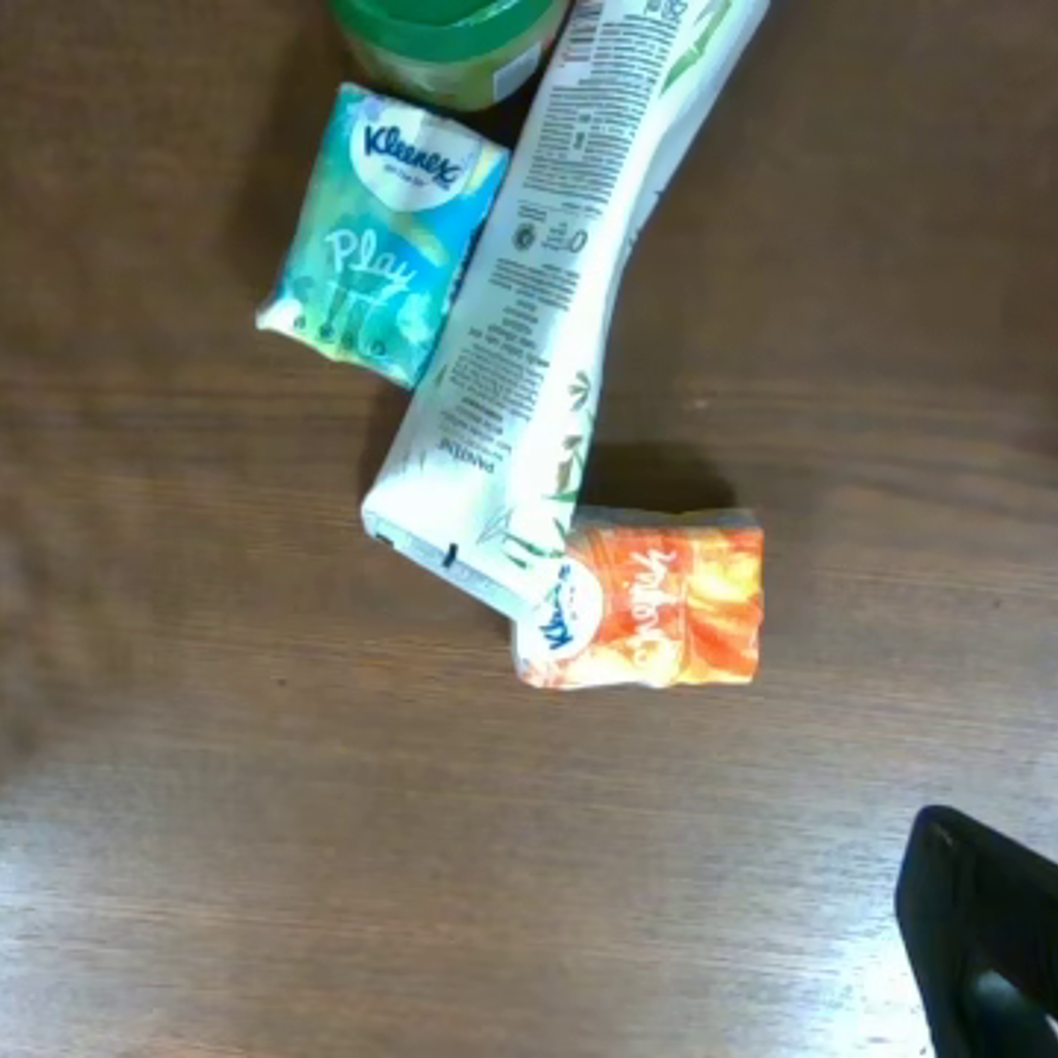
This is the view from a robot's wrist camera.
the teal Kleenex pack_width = 4.8 centimeters.
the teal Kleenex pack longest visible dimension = 7.5 centimeters.
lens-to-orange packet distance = 29.0 centimeters.
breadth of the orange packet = 6.0 centimeters.
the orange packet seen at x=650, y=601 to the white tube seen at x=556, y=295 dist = 9.7 centimeters.
